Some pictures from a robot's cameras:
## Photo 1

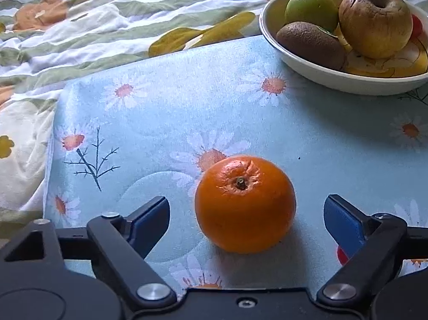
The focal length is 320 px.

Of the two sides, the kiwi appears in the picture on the right.
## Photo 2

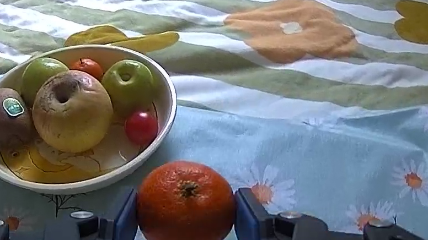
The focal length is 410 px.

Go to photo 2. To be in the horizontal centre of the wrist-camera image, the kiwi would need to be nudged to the right.
